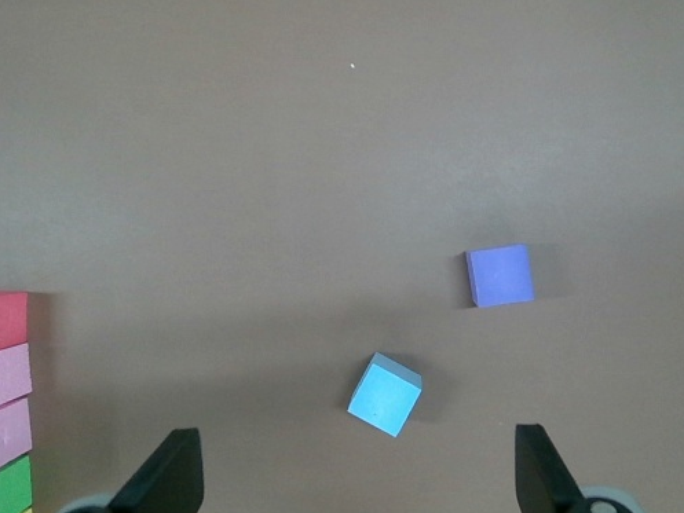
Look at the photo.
1. Find the left/right offset of the blue block at (388, 389) relative to the tips of the gripper. In m, please. No need to be exact.
0.01 metres right
2. Along the gripper's pointing direction, how far is the fingertip plane from the blue block at (388, 389), in m? No need to be exact.
~0.39 metres
